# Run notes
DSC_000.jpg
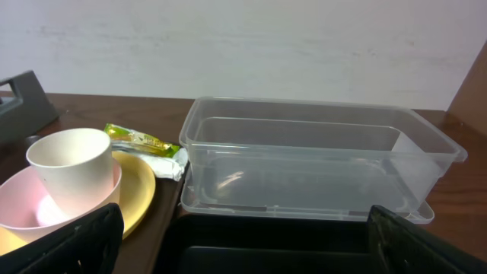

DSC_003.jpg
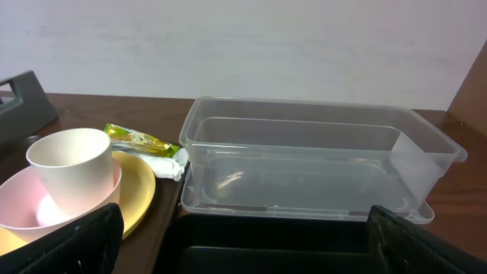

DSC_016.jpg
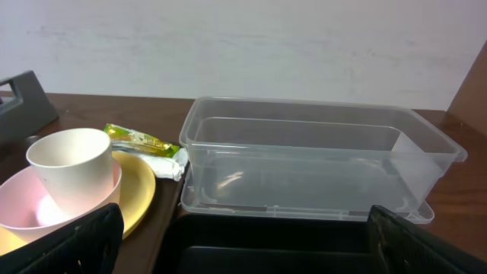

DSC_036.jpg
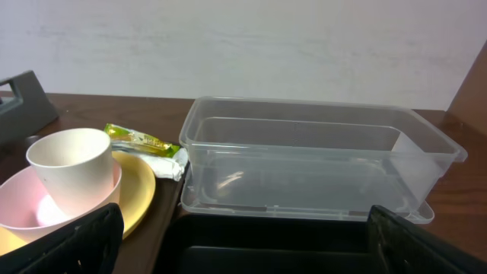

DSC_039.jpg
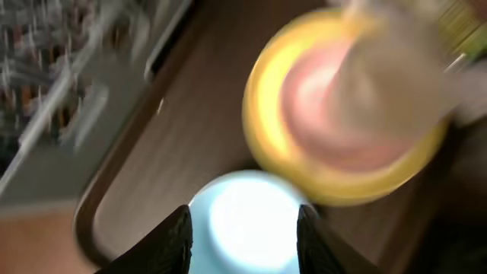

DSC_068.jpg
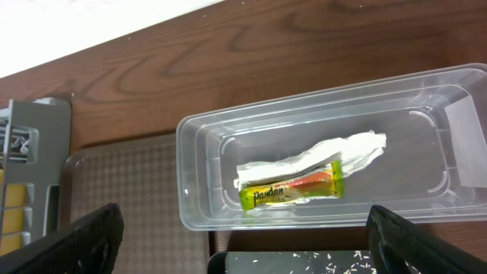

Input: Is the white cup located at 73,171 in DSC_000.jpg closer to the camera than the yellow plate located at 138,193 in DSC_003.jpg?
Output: Yes
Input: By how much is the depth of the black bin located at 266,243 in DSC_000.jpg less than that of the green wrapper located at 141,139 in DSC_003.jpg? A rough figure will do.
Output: 116 millimetres
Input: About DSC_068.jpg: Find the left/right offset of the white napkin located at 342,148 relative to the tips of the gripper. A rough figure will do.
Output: Right by 127 millimetres
